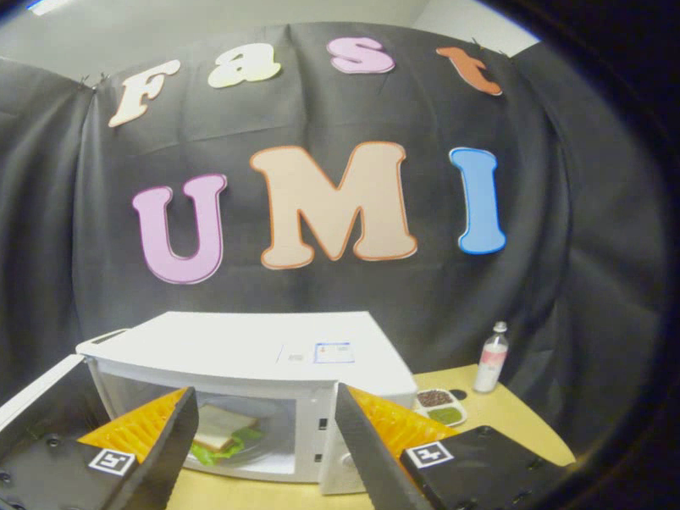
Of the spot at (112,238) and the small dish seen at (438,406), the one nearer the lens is the small dish seen at (438,406).
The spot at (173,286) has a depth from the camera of 62.4 centimetres.
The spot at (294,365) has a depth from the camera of 27.6 centimetres.
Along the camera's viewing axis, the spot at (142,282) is 61.5 centimetres out.
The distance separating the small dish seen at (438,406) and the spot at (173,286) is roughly 76.2 centimetres.
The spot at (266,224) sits 63.8 centimetres from the camera.
